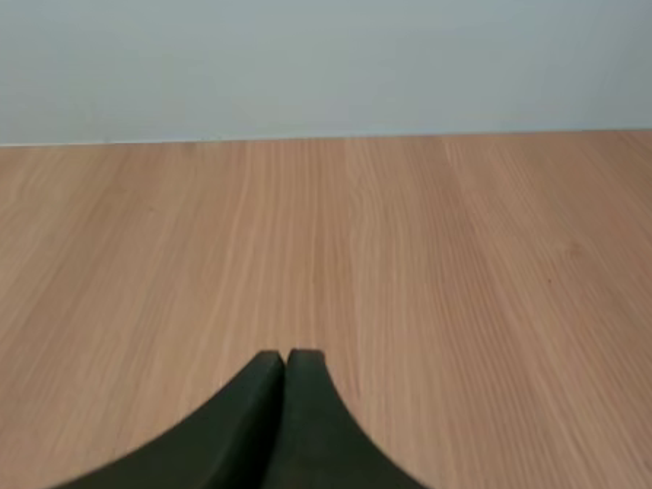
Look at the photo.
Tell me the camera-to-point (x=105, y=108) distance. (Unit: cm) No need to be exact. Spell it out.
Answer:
forty-seven centimetres
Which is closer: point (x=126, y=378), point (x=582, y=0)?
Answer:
point (x=126, y=378)
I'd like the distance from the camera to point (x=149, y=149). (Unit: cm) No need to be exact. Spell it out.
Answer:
forty-seven centimetres
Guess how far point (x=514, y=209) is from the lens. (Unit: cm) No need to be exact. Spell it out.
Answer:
thirty-nine centimetres
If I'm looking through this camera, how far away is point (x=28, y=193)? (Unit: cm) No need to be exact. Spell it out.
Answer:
forty-two centimetres
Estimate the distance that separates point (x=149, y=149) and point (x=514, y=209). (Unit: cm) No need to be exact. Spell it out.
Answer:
twenty-nine centimetres
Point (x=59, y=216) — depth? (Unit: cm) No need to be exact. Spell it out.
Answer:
forty centimetres
